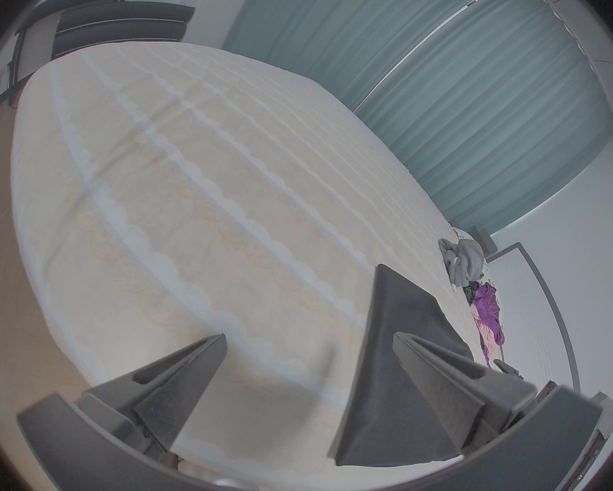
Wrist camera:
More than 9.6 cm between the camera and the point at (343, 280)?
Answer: Yes
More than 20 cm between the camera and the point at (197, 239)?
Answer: No
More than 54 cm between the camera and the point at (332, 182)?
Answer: No
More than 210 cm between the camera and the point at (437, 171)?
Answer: No
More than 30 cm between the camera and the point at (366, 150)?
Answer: Yes
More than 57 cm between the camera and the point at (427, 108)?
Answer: Yes
